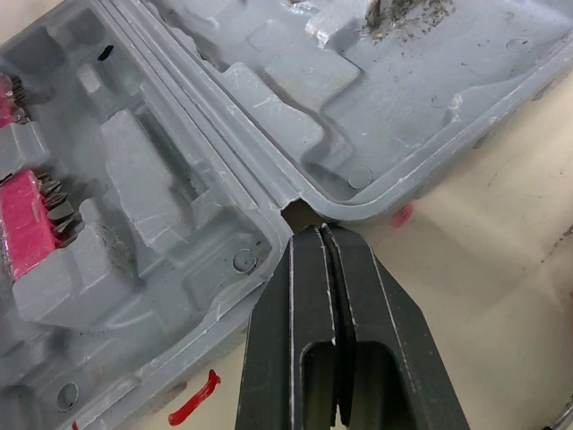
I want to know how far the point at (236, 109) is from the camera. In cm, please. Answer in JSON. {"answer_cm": 12}
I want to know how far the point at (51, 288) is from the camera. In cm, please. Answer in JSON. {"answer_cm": 11}
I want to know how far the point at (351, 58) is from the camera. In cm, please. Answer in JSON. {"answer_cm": 13}
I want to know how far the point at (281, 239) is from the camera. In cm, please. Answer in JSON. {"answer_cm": 10}
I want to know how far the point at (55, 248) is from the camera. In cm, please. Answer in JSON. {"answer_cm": 12}
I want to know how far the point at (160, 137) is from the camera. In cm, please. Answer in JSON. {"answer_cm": 14}
